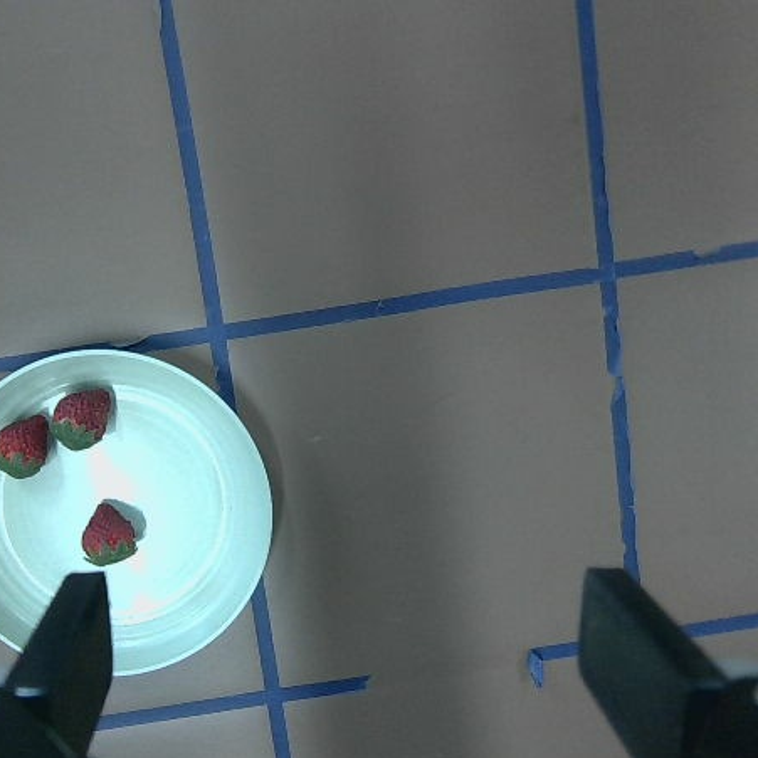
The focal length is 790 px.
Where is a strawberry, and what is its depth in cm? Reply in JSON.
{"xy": [17, 452], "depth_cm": 45.2}
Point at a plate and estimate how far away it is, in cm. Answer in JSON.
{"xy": [175, 461], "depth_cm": 48.2}
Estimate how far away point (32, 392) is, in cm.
46.7
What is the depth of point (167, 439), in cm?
47.9
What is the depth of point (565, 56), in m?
0.459
